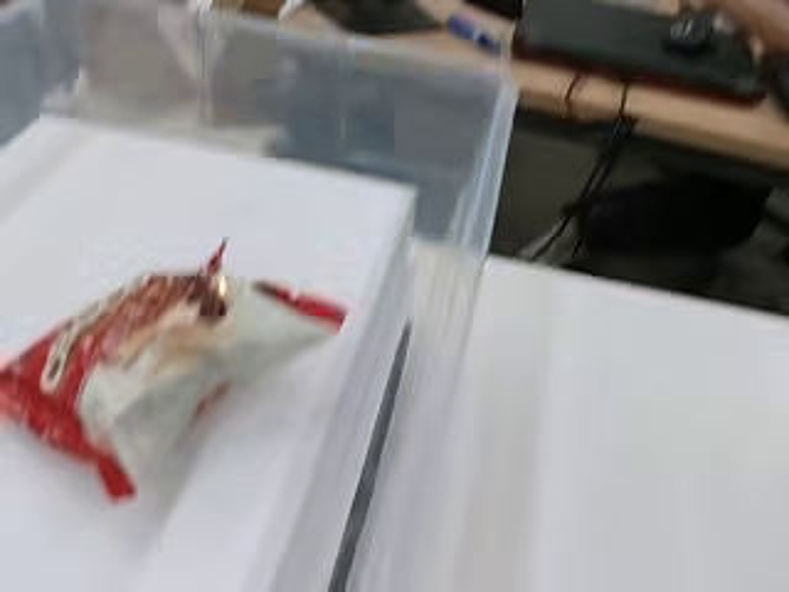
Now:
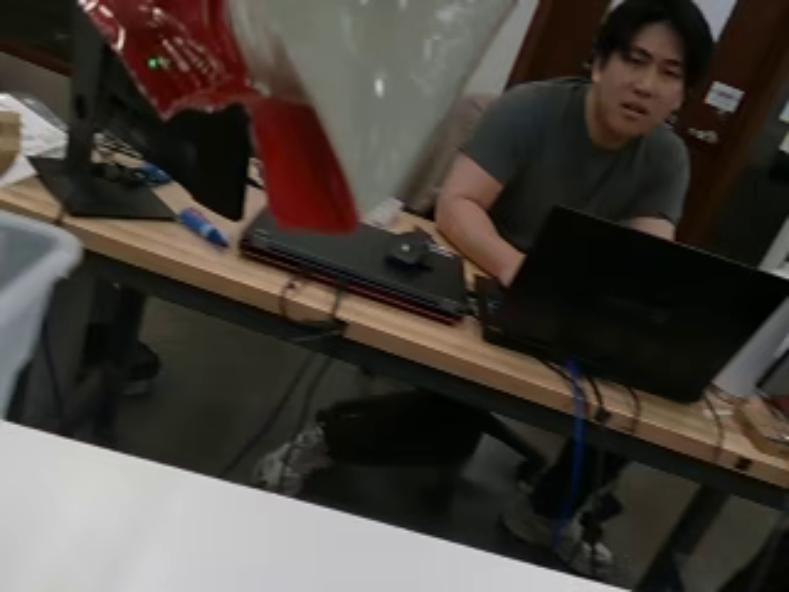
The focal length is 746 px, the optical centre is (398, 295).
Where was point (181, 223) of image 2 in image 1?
[448, 29]
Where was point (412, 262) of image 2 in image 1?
[697, 45]
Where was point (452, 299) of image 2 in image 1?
[747, 80]
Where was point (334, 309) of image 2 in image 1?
[622, 105]
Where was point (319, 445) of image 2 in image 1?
[571, 237]
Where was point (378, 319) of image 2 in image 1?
[670, 111]
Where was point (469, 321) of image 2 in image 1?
[769, 103]
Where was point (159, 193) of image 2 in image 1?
[423, 1]
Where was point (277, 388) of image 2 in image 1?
[518, 187]
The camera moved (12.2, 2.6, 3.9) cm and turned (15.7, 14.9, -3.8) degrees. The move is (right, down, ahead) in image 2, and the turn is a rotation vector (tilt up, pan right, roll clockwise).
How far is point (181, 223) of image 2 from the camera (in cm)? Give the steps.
Match in image 1: (448, 29)
Lens distortion: small
Corrected for the turn = (448, 29) rotated by (-15.7, -14.9, 3.8) degrees = (264, 240)
Disparity in x = 264 - 181 = 83 px
Pixels from centre = 264 - 398 = -134 px
Depth = (focal length * move right - pixels from centre * move ahead) / disparity = (746 * 12.2 - (-134) * 3.9) / 83 = (9101.2 - (-522.6)) / 83 = 9623.8 / 83 = 115.9 cm
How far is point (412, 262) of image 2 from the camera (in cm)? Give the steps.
Match in image 1: (697, 45)
Lens distortion: small
Corrected for the turn = (697, 45) rotated by (-15.7, -14.9, 3.8) degrees = (487, 280)
Disparity in x = 487 - 412 = 75 px
Pixels from centre = 487 - 398 = 89 px
Depth = (focal length * move right - pixels from centre * move ahead) / disparity = (746 * 12.2 - 89 * 3.9) / 75 = (9101.2 - 347.1) / 75 = 8754.1 / 75 = 116.7 cm
